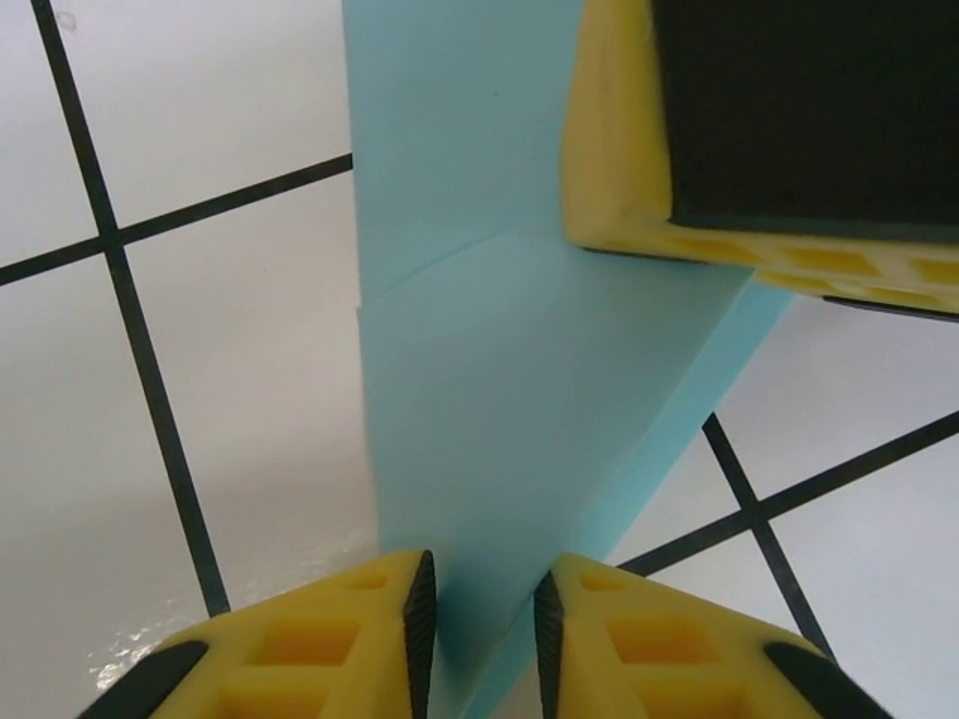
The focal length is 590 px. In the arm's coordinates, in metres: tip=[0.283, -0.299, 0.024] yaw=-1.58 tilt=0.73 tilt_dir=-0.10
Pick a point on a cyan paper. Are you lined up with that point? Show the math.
Cyan paper: at (495, 450)
Spot straight below the gripper: (481, 574)
Gap right in the image: about 0.003 m
Gap up in the image: about 0.022 m
Image right, in the arm's axes = (cos(yaw), sin(yaw)) = (cos(-1.58), sin(-1.58)) = (-0.009, -1.000)
Image up, in the arm's axes = (-sin(yaw), cos(yaw)) = (1.000, -0.009)
Move = gap right * image right + gap up * image up = 0.003 * (-0.009, -1.000) + 0.022 * (1.000, -0.009) = (0.022, -0.003) m
Goal = tip + move = (0.283, -0.299) + (0.022, -0.003) = (0.305, -0.302) m
Distance to move = sqrt(0.022^2 + (-0.003)^2) = 0.022 m
Lined up (within 0.02 m)? 0.022 >= 0.02, so no
